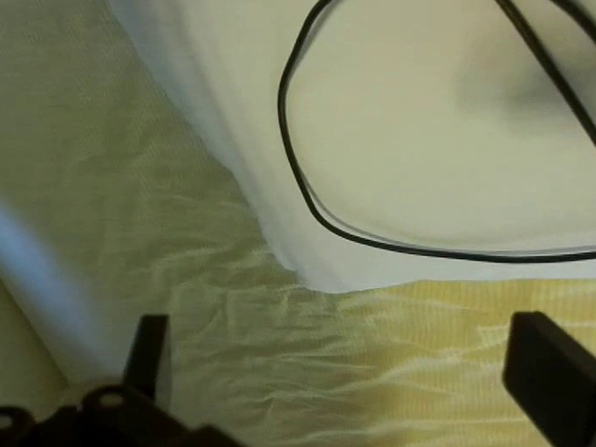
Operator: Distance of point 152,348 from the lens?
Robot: 132 mm
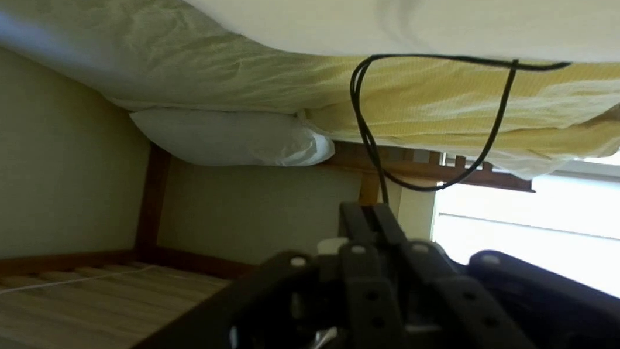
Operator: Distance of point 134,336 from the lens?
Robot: 878 mm
